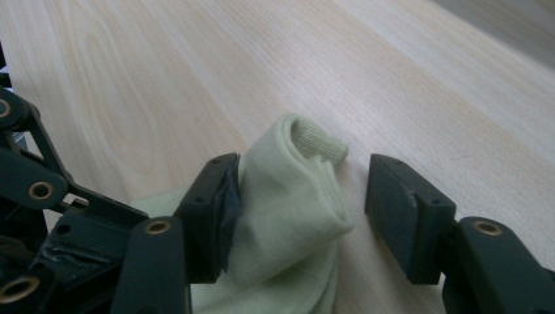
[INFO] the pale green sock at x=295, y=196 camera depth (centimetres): 7.9
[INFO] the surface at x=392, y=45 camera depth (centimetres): 13.0
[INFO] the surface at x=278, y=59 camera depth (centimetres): 14.5
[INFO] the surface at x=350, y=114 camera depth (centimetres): 12.5
